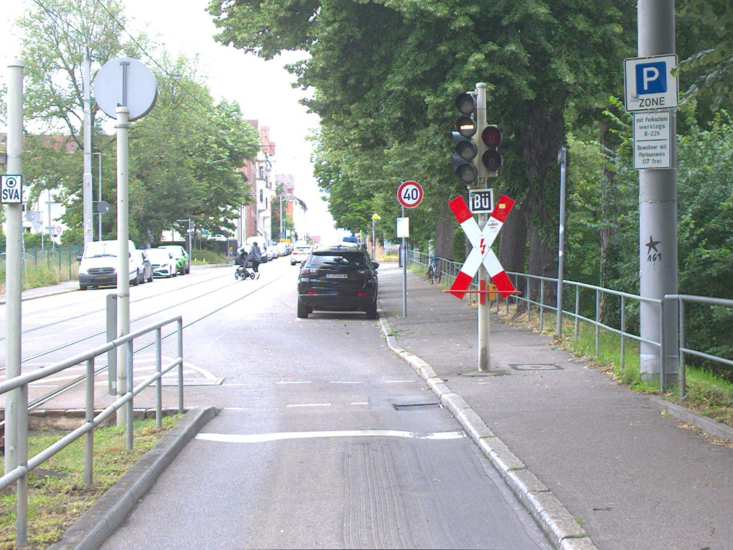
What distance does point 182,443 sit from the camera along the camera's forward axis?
12353mm

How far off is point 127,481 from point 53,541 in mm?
2273

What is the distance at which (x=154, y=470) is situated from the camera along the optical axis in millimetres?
10738

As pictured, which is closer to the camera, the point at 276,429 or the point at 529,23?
the point at 276,429

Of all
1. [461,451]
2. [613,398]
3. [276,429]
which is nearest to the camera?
[461,451]

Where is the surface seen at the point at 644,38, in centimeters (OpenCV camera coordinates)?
(472, -398, 2662)

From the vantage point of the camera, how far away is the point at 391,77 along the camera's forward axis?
26438 mm

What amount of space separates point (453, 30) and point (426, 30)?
110 cm

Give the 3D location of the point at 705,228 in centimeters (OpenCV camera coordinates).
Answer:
(470, -65, 2175)

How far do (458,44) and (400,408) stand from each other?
1015 cm

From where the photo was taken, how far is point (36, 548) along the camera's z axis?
769 centimetres

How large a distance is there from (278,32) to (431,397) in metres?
12.7

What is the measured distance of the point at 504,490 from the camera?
413 inches

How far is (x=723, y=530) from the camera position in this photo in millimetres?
8129

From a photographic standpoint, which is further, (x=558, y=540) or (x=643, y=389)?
(x=643, y=389)

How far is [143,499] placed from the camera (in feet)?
31.3

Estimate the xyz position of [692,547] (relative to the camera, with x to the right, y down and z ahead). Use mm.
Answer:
(1607, 1334, 7744)

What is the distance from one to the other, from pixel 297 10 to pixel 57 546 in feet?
70.5

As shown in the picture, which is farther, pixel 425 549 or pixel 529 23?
pixel 529 23

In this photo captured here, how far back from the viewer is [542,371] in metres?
19.2

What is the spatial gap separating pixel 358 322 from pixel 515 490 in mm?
23233

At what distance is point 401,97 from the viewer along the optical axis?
86.4 ft

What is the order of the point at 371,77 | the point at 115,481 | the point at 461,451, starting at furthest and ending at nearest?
the point at 371,77 > the point at 461,451 > the point at 115,481
